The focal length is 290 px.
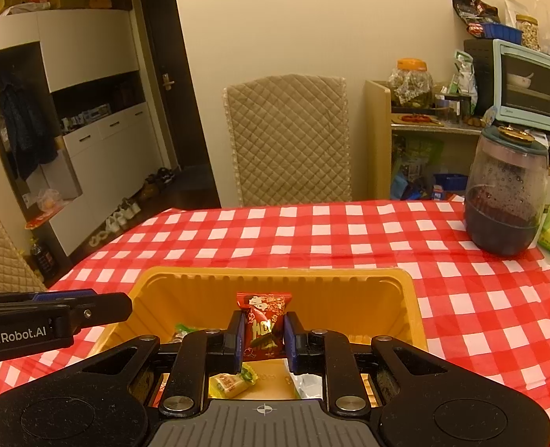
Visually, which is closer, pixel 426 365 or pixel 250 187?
pixel 426 365

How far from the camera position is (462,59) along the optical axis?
79.7cm

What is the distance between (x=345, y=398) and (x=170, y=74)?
3233mm

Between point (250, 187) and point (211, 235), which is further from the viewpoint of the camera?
point (250, 187)

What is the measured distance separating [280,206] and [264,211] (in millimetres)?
29

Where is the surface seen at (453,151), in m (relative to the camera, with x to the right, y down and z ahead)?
(0.779, -0.330, 1.092)

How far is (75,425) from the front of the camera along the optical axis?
3.7 centimetres

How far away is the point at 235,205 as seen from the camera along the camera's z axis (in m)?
1.467

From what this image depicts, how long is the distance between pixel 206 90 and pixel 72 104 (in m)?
1.580

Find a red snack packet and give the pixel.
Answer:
(263, 326)

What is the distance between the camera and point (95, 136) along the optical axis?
2001 mm

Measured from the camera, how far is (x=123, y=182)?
238.4cm

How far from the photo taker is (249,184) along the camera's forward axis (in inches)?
43.18

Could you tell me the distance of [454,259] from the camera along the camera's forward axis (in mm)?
332

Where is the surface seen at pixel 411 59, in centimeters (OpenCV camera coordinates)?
(49.2, -59.8, 85.4)

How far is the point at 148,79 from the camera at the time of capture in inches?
100.75

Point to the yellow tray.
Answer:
(402, 291)

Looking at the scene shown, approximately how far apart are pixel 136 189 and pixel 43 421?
111.92 inches

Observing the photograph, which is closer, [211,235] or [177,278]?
[177,278]
